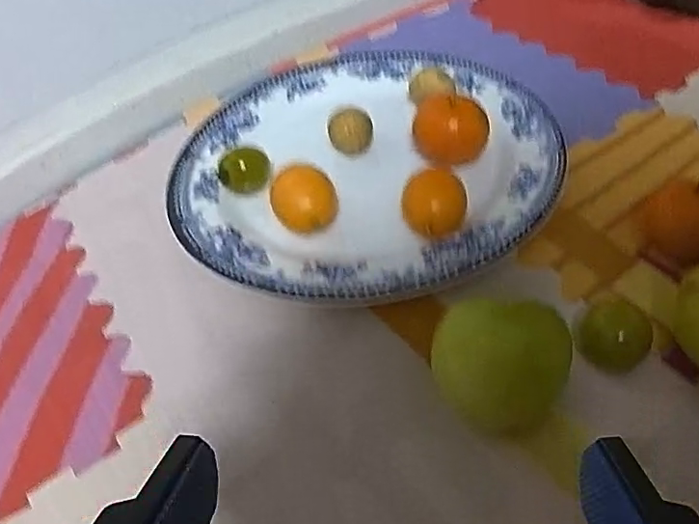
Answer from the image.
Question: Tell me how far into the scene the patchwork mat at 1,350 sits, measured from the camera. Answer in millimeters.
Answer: 263 millimeters

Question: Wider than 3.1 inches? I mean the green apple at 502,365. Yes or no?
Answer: No

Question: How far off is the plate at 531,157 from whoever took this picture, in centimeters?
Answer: 30.6 centimeters

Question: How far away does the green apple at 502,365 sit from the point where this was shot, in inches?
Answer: 7.5 inches

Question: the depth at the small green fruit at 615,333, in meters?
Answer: 0.215 meters

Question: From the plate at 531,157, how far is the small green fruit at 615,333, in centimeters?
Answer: 12.6 centimeters

